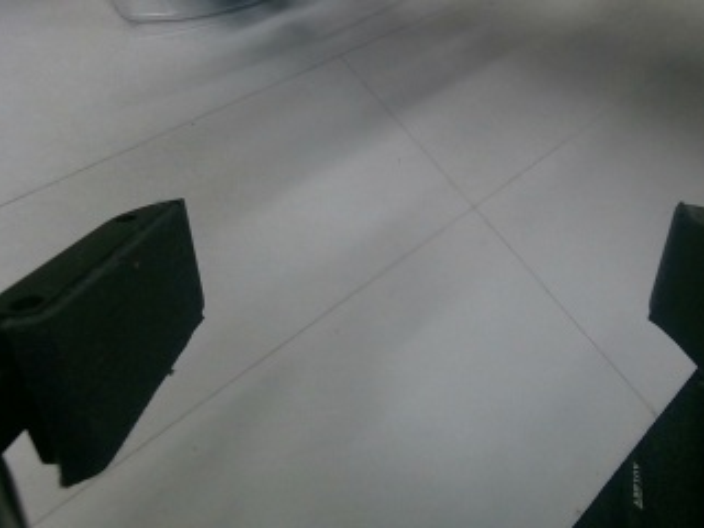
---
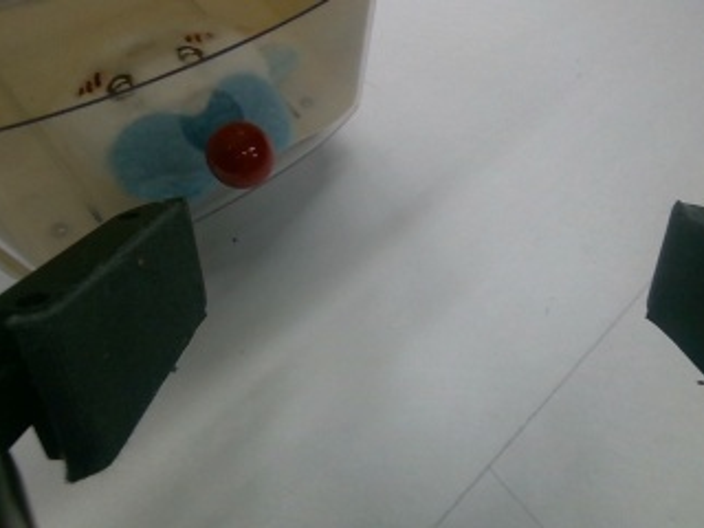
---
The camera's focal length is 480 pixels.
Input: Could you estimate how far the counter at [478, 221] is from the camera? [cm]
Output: 19.1 centimetres
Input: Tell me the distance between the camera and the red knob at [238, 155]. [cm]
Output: 12.4 centimetres
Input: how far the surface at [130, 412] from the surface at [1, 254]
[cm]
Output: 8.7 centimetres
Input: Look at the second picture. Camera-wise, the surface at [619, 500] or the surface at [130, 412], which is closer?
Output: The surface at [130, 412]
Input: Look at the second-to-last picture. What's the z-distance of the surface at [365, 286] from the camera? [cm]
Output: 17.7 centimetres
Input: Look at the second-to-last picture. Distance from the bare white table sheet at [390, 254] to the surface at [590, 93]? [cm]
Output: 14.2 centimetres
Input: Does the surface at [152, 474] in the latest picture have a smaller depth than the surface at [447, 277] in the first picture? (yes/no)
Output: Yes
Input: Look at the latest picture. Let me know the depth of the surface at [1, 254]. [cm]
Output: 13.3 centimetres
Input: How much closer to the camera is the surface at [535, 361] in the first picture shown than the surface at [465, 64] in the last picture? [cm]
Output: 5.3 centimetres
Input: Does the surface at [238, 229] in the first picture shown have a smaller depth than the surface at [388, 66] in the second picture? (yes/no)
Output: Yes
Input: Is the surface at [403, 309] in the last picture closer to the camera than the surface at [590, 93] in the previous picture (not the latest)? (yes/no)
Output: Yes
